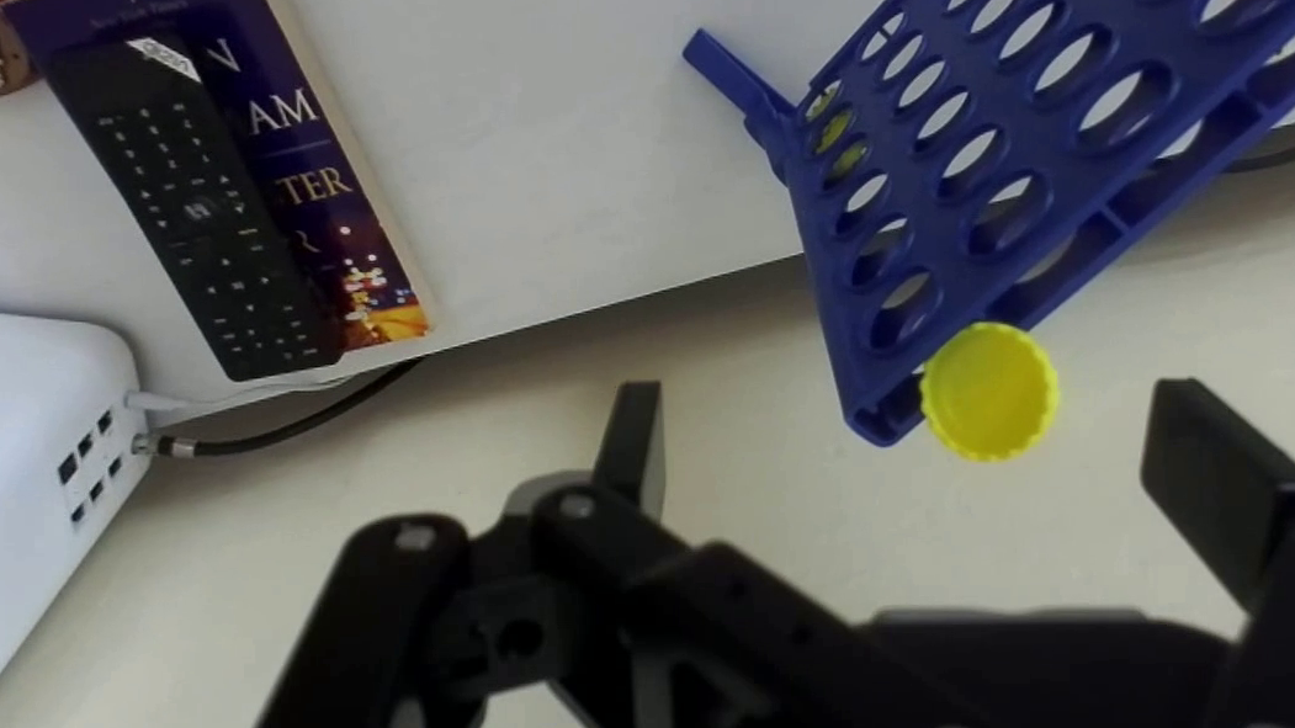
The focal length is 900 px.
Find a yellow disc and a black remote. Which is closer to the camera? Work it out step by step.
Yellow disc: at (988, 392), depth: about 20.5 cm
Black remote: at (200, 206), depth: about 38.1 cm
Depths: 20.5 < 38.1
Answer: yellow disc
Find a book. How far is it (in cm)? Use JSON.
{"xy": [304, 150], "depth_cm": 39.8}
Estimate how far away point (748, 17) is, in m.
0.408
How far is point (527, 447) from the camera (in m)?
0.485
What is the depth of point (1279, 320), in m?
0.433
